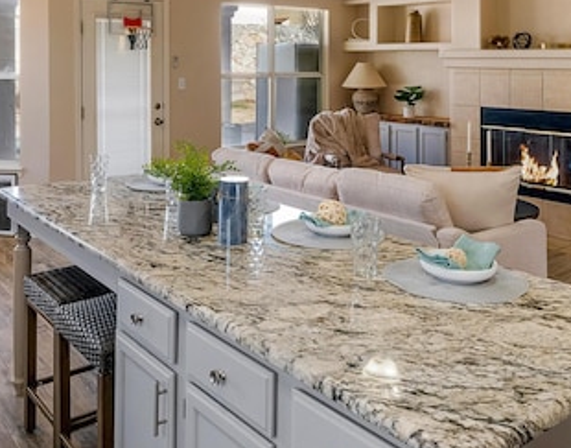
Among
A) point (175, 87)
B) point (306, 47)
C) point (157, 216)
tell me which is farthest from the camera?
point (306, 47)

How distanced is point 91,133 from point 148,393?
4.56 m

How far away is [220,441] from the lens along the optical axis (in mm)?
1693

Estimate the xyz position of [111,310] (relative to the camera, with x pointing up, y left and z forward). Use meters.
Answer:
(-0.29, 0.60, 2.32)

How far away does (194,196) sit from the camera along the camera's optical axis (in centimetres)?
228

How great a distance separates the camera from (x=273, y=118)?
7.83 meters

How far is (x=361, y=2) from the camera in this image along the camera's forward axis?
26.3ft

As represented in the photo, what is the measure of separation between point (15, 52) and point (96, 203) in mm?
3825

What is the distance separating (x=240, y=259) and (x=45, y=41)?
4405 millimetres

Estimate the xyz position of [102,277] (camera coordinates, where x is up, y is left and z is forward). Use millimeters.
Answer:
(-172, 608, 2225)

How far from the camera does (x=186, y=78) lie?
22.0ft

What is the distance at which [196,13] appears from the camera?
21.9 ft

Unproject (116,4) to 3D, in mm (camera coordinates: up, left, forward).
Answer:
(2051, 1582, 6025)

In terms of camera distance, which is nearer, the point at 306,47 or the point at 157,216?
the point at 157,216

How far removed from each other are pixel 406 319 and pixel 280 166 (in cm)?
277

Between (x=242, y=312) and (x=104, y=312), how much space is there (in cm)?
84

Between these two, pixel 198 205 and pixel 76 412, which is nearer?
pixel 198 205

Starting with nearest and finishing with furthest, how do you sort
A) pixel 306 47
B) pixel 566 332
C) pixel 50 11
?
pixel 566 332 < pixel 50 11 < pixel 306 47

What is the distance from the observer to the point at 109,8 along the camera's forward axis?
236 inches

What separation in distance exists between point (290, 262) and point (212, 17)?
5303mm

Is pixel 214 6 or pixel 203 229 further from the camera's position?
pixel 214 6

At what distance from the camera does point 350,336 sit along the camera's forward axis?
1.54m

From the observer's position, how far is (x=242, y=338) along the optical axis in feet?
5.03
